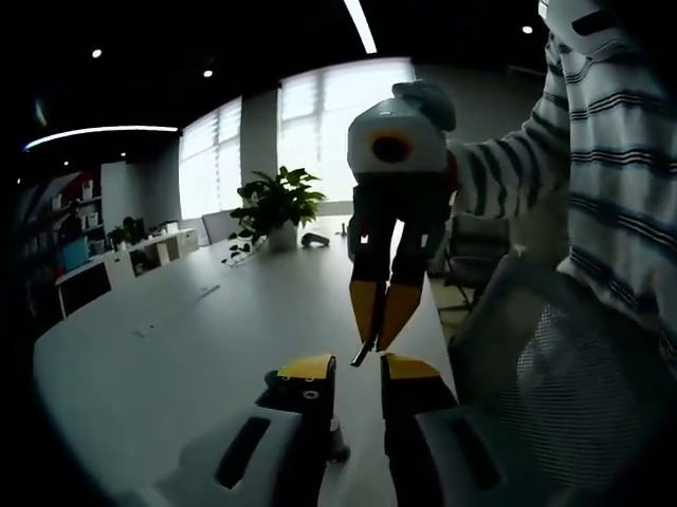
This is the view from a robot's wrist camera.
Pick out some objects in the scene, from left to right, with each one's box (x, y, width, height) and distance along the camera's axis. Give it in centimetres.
- gray mesh chair: [202, 211, 37, 34]; 152.6 cm
- green potted plant: [228, 166, 98, 92]; 85.7 cm
- black office chair: [439, 215, 71, 97]; 151.6 cm

